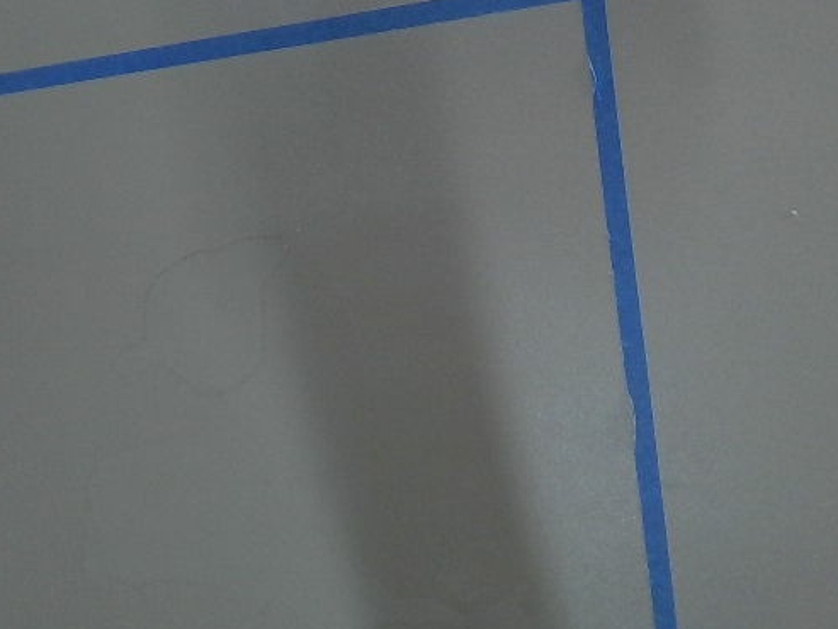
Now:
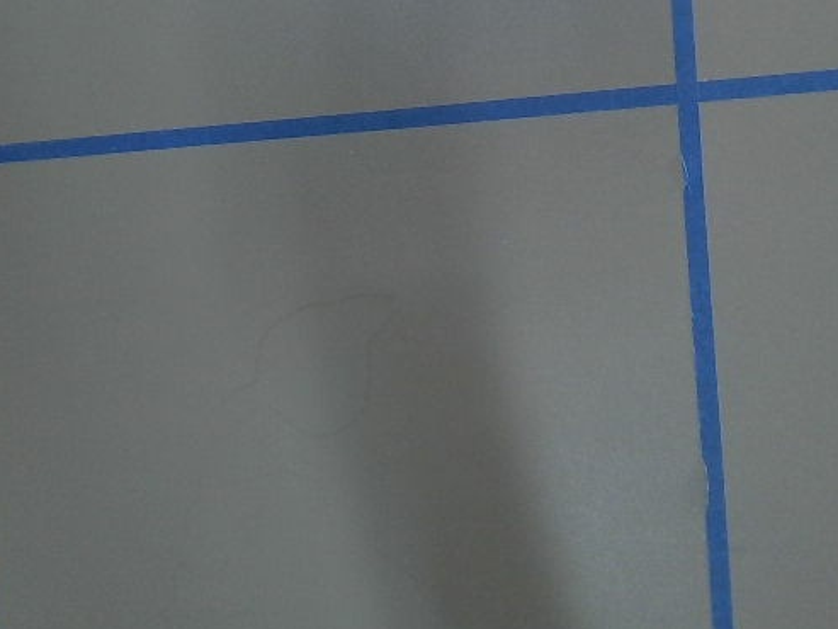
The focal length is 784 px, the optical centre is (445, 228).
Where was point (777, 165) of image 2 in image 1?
[694, 61]
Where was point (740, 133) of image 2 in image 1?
[651, 27]
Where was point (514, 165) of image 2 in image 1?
[403, 82]
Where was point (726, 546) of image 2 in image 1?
[659, 483]
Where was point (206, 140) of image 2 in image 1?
[66, 77]
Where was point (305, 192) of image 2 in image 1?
[178, 128]
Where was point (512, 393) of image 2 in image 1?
[419, 333]
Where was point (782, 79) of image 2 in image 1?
out of view
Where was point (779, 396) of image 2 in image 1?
[708, 319]
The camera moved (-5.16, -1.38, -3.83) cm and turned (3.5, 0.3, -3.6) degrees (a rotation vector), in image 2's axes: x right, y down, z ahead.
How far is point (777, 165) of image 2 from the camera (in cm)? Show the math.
In image 1: (694, 61)
Lens distortion: small
With the camera's turn undone = (694, 61) rotated by (-3.5, -0.3, 3.6) degrees = (695, 126)
Disparity in x = 695 − 777 = -82 px
Pixels from centre = 695 − 445 = 250 px
Depth = (focal length × move right − pixels from centre × move ahead) / disparity = (784 × (-5.16) − 250 × (-3.83)) / (-82) = (-4045.44 − (-957.5)) / (-82) = -3087.94 / (-82) = 37.7 cm
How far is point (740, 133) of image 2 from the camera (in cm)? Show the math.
In image 1: (651, 27)
Lens distortion: small
With the camera's turn undone = (651, 27) rotated by (-3.5, -0.3, 3.6) degrees = (654, 90)
Disparity in x = 654 − 740 = -86 px
Pixels from centre = 654 − 445 = 209 px
Depth = (focal length × move right − pixels from centre × move ahead) / disparity = (784 × (-5.16) − 209 × (-3.83)) / (-86) = (-4045.44 − (-800.47)) / (-86) = -3244.97 / (-86) = 37.7 cm
